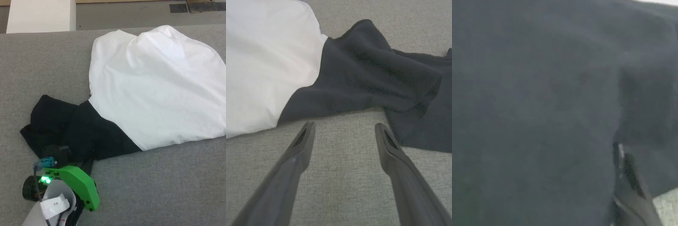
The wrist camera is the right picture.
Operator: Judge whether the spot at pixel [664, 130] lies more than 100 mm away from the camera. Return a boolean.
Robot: true
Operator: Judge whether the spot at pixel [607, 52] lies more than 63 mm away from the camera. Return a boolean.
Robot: true
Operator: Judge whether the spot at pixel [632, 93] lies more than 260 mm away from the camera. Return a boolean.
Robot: false
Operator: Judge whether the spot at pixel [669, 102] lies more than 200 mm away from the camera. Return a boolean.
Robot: false
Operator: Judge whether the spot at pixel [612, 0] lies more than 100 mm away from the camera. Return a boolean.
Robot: true
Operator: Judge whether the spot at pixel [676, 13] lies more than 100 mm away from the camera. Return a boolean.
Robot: true
